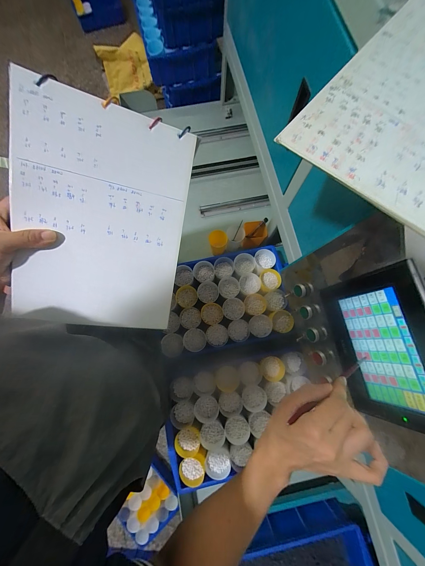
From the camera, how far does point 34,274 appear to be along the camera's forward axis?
27.4cm

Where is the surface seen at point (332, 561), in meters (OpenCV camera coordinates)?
(0.301, 0.703, 0.495)

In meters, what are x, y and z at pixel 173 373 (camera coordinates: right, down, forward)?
(-0.107, 0.250, 0.557)

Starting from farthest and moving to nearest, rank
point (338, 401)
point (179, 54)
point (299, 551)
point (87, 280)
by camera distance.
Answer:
point (179, 54) > point (299, 551) > point (87, 280) > point (338, 401)

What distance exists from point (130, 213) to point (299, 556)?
871 millimetres

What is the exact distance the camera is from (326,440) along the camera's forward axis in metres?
0.21

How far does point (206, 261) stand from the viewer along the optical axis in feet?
2.04

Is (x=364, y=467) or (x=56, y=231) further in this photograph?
(x=56, y=231)

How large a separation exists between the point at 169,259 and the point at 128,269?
62 millimetres

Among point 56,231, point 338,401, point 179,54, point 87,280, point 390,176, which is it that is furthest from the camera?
point 179,54

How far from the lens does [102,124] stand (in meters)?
0.26

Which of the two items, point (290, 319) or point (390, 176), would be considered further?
point (290, 319)

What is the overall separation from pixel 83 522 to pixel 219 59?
57.64 inches

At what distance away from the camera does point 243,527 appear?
228 mm

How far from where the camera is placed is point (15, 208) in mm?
251

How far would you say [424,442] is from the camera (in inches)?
10.01

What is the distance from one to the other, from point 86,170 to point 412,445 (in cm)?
55.2

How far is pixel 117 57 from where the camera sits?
1.46 m

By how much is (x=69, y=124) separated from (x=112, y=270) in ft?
0.58

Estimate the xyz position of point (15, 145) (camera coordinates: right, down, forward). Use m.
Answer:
(-0.224, -0.155, 0.240)

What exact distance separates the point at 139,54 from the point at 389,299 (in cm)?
192.5

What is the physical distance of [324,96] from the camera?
222 mm

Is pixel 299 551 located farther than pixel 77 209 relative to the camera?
Yes
